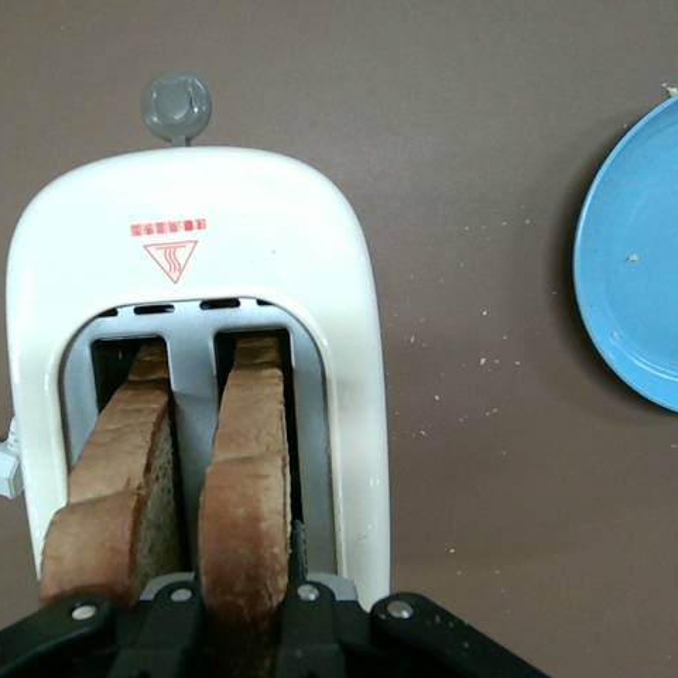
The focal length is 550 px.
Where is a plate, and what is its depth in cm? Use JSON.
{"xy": [656, 264], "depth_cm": 32.9}
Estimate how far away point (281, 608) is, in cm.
11.4
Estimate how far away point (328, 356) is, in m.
0.180
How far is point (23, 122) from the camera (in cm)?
32.2
